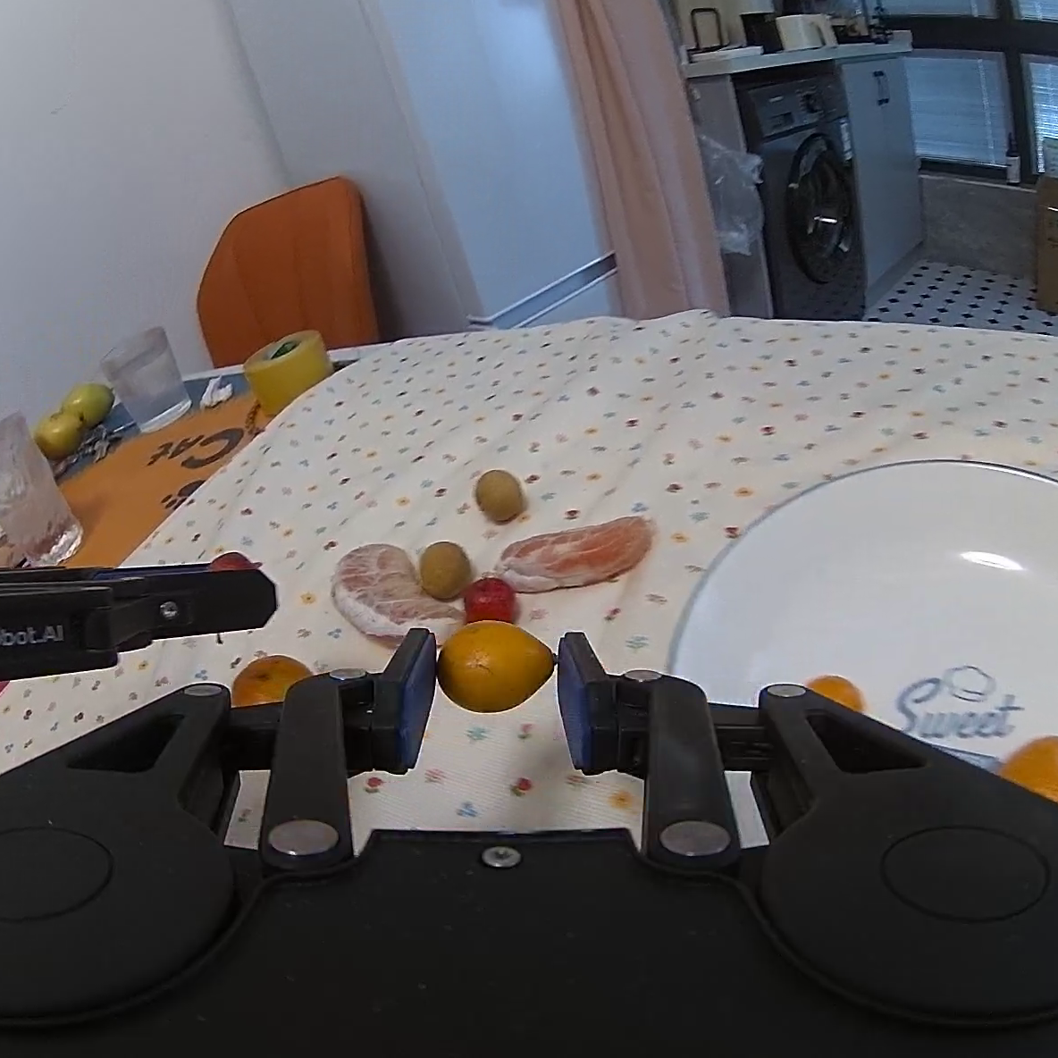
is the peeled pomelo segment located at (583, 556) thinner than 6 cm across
Yes.
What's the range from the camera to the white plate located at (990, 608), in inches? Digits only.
8
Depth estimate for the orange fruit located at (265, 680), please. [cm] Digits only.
25
